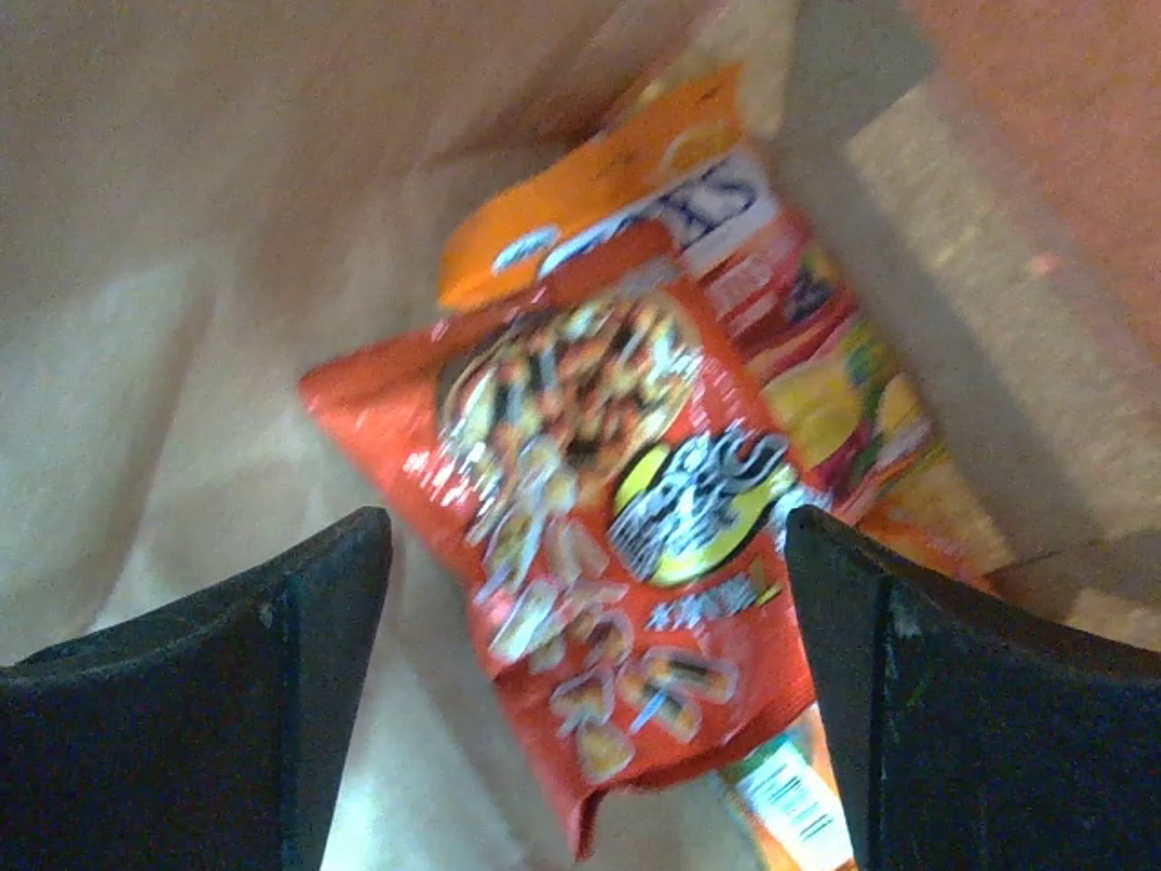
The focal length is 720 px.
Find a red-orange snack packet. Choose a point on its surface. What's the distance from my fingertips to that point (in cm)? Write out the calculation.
Where the fingertips would meet: pixel (587, 521), depth ≈ 15.0 cm
Red-orange snack packet: pixel (574, 440), depth ≈ 18.7 cm
Ahead = object depth − fingertip depth = 18.7 − 15.0 = 3.7 cm
Right of the fingertips ≈ -0.4 cm
Down from the fingertips ≈ -1.7 cm
Straight-line distance = √(ahead² + right² + down²) = √(3.7² + (-0.4)² + (-1.7)²) = 4.1 cm
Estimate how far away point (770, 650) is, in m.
0.18
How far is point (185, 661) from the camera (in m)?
0.07
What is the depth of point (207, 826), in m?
0.08
